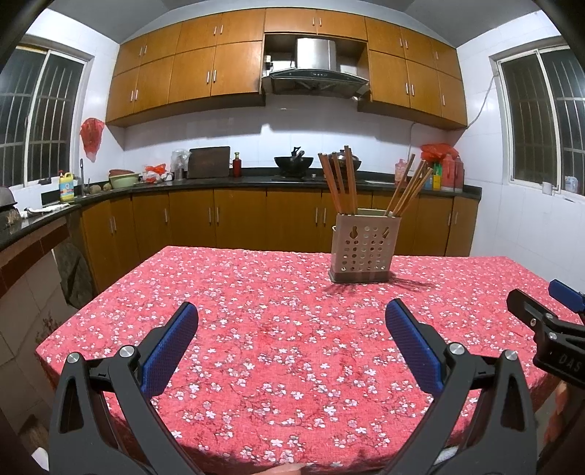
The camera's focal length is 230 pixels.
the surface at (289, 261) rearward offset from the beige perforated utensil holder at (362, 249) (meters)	0.11
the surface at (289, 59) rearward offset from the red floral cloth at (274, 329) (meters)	1.40
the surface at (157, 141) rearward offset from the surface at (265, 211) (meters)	0.34
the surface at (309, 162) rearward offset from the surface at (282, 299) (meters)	1.30
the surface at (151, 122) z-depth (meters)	1.84
